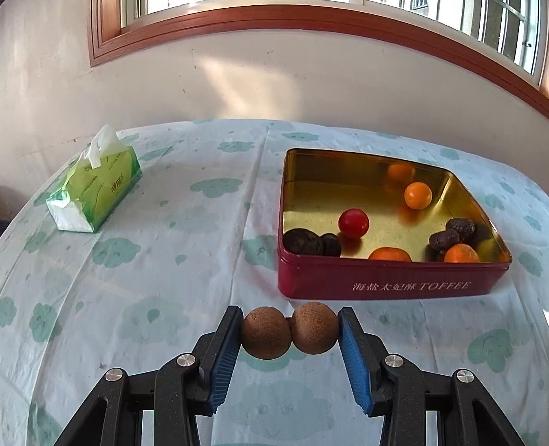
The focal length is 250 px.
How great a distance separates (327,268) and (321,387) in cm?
8.5

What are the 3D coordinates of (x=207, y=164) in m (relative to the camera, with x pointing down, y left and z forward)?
(-0.091, 0.103, 0.371)

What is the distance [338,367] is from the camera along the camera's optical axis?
0.153 m

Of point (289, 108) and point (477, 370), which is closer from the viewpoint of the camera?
point (477, 370)

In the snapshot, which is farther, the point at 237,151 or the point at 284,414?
the point at 237,151

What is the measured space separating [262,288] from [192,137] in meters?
0.367

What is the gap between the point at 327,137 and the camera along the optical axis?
456mm

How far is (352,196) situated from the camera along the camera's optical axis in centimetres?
30.6

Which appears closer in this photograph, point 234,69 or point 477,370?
point 477,370

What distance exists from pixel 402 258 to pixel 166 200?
277 millimetres

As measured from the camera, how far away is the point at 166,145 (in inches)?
17.29

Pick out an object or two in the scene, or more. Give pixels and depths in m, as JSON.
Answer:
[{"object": "red fruit", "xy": [353, 223], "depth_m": 0.236}, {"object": "red toffee tin", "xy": [390, 284], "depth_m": 0.180}, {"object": "tablecloth", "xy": [190, 256], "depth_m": 0.233}, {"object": "tissue pack", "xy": [94, 188], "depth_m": 0.254}]

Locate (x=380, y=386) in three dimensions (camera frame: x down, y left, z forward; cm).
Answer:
(5.0, -3.3, 6.1)

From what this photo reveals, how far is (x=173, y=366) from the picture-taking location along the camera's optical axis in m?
0.068

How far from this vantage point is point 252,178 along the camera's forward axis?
33.5 centimetres

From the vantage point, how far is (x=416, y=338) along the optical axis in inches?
6.47

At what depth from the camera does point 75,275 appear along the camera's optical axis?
0.688ft

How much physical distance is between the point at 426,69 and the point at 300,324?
0.674 m
